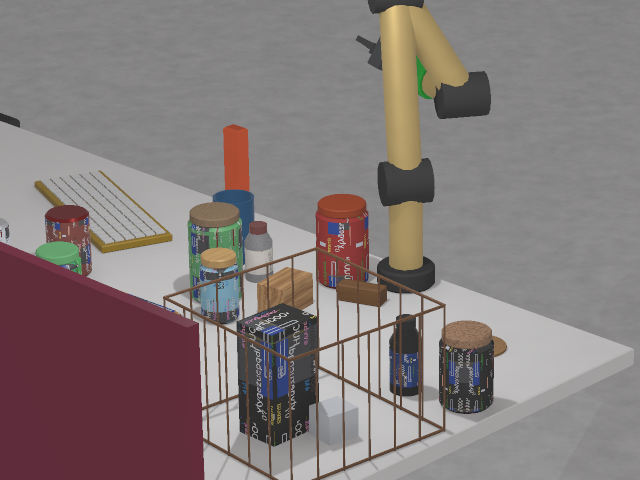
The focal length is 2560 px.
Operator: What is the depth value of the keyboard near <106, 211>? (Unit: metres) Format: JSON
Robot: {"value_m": 4.53}
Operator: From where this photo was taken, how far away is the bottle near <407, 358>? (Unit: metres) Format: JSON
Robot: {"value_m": 3.82}
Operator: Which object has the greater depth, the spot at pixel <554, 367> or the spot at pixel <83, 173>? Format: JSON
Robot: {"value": "spot at pixel <83, 173>"}
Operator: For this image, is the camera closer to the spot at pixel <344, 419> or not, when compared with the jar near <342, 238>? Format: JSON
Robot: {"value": true}
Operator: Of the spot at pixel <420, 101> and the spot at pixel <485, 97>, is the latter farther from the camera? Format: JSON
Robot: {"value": false}
